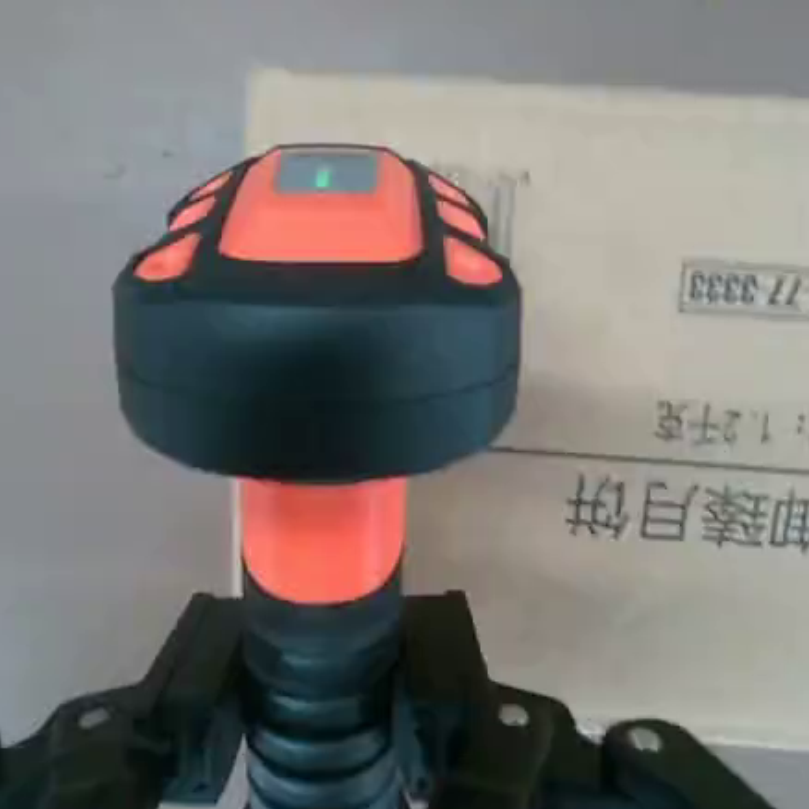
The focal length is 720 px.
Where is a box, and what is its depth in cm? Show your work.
Pixel: (628, 414)
Edges: (589, 713), (620, 93)
Size in pixels = √((620 - 589)² + (713 - 93)²) = 621 px
True size ≈ 18.7 cm
Distance from the camera = focal length · true size / size in pixels = 720 · 18.7 / 621 = 21.7 cm
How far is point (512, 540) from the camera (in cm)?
21.8
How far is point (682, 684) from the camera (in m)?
0.222
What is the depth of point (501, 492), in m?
0.216
